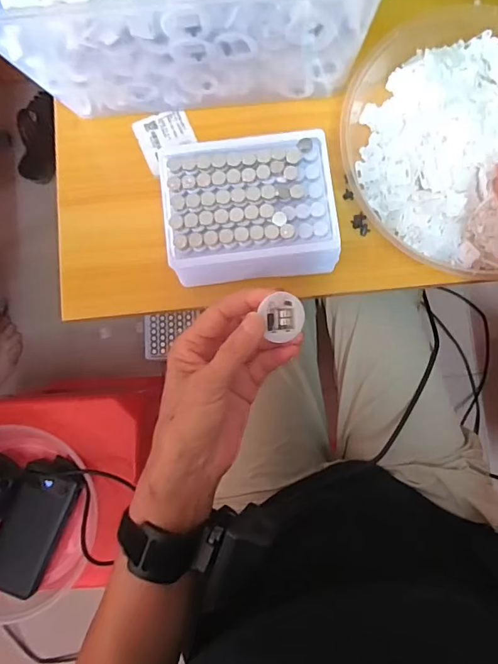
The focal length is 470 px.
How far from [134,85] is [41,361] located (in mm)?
638

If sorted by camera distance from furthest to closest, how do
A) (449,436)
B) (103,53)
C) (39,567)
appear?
(39,567)
(449,436)
(103,53)

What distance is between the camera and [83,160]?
45.4 cm

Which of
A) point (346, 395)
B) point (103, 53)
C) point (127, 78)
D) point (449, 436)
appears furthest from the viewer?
point (346, 395)

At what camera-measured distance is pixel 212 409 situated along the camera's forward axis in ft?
0.95

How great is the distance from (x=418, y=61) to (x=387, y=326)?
245 millimetres

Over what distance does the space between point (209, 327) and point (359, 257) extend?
165mm

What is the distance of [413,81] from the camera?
15.68 inches

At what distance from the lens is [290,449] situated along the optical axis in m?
0.51

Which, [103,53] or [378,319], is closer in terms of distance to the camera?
[103,53]

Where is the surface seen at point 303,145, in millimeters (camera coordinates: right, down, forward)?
(45, -146, 361)

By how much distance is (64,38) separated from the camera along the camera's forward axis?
1.120 feet

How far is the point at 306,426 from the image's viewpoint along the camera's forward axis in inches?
20.31

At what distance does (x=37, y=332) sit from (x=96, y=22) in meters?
0.69

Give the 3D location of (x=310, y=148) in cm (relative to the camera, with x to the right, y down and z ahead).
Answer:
(5.1, -14.5, 36.1)

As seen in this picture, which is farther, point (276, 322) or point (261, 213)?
point (261, 213)

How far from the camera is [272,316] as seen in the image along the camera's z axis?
0.31 m

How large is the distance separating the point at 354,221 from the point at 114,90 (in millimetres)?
231

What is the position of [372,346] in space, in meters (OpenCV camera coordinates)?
(0.130, 0.014, 0.467)

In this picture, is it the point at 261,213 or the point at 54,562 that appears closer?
the point at 261,213

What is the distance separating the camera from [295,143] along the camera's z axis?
0.36 meters

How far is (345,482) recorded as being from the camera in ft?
1.43

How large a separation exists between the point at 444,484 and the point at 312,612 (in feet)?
0.65
